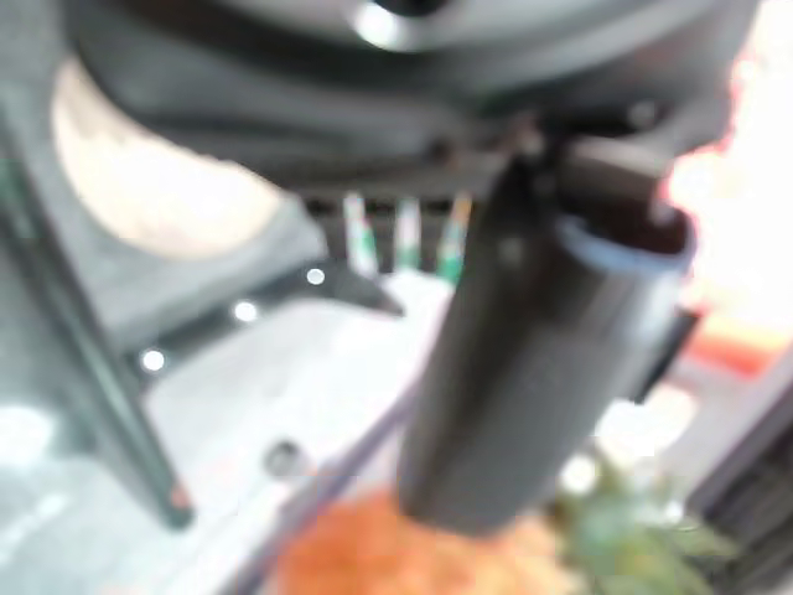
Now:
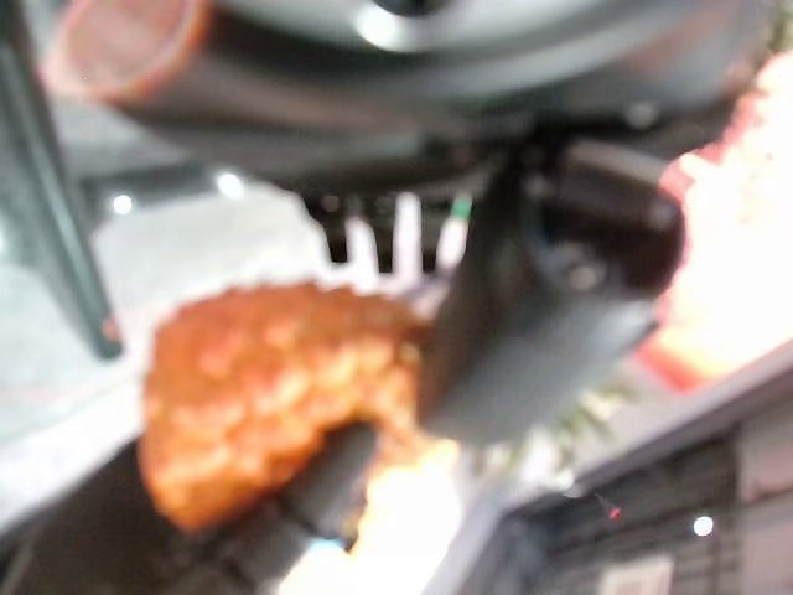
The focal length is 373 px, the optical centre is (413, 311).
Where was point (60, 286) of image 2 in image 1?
[125, 468]
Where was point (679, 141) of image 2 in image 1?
on the gripper
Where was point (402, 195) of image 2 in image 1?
on the gripper
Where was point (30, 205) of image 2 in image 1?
[89, 400]
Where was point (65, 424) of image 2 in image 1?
out of view
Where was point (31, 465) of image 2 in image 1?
out of view
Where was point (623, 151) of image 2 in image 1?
on the gripper
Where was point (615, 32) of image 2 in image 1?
on the gripper
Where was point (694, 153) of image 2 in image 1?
on the gripper
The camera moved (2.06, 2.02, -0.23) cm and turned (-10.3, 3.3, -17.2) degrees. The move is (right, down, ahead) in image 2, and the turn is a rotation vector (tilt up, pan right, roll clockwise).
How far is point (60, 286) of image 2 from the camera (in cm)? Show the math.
Same point in image 1: (125, 468)
Lens distortion: small
With the camera's turn undone = (125, 468) rotated by (10.3, -3.3, 17.2) degrees = (76, 306)
Disparity in y = 306 - 286 = 20 px
Pixels from centre = 306 - 311 = -5 px
Depth = (focal length × move down - pixels from centre × move ahead) / disparity = (373 × 2.02 - (-5) × (-0.23)) / 20 = (753.46 - 1.15) / 20 = 752.31 / 20 = 37.6 cm
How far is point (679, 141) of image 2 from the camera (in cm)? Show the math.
Same point in image 1: it moves with the camera, so can't triangulate
Estimated depth ≈ 4.7 cm
